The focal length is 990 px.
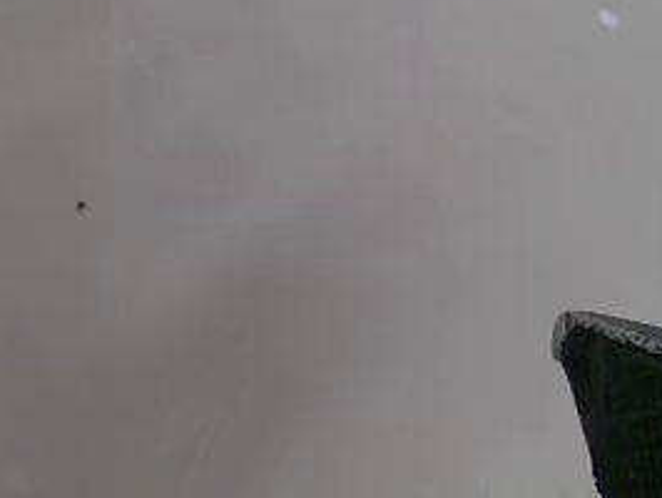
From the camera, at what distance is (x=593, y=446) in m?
0.101

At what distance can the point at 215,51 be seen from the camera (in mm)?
216

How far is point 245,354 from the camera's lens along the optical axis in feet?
0.625

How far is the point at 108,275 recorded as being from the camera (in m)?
0.189

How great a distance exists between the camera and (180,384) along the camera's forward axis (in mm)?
185

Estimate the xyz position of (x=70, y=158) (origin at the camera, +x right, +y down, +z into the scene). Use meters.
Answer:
(-0.053, -0.019, 0.196)

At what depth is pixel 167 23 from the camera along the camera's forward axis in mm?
215

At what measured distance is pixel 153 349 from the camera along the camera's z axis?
0.186m

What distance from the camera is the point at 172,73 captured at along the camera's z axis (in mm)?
211

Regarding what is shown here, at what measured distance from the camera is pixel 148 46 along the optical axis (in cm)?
21.1
